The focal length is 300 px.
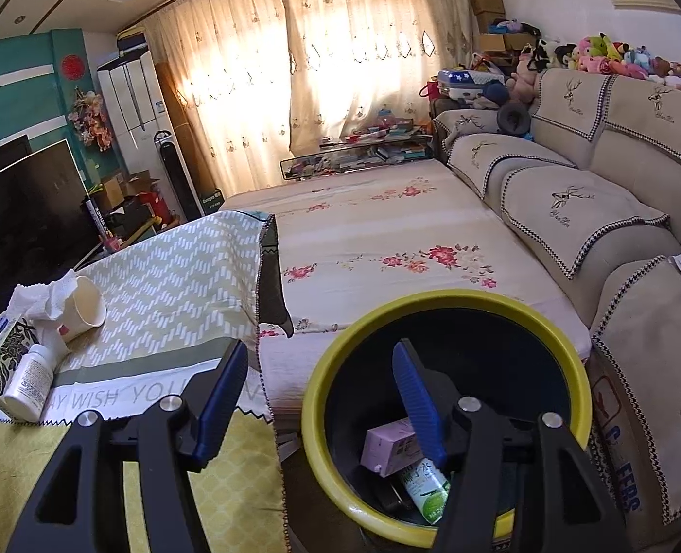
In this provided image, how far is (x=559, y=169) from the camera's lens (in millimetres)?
941

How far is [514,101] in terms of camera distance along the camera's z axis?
1520 millimetres

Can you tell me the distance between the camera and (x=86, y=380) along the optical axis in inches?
7.91

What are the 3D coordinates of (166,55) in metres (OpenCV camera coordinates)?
(-1.587, -2.086, 1.867)

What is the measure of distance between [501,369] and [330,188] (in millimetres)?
1912

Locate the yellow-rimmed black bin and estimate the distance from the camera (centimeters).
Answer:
(449, 303), 28.1 centimeters

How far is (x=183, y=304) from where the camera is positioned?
275mm

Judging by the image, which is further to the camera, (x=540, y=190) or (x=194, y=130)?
(x=194, y=130)

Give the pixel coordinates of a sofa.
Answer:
(581, 206)

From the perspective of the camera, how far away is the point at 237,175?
103.72 inches

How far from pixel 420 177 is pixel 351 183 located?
484mm

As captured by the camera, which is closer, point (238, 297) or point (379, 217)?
point (238, 297)

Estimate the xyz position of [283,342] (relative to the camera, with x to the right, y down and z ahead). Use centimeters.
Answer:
(-18.0, 20.9, 91.8)

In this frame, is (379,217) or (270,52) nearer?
(379,217)

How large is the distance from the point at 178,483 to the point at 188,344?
0.207m

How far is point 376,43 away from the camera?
77.64 inches

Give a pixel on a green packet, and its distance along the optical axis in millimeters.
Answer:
[427,488], 285 millimeters

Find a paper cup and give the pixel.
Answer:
(85, 308)

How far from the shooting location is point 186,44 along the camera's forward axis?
1.837m

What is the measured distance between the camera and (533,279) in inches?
35.95

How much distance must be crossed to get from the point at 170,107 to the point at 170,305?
2.690m

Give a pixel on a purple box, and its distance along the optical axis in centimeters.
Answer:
[389, 444], 27.0 centimeters

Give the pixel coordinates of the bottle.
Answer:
[29,384]
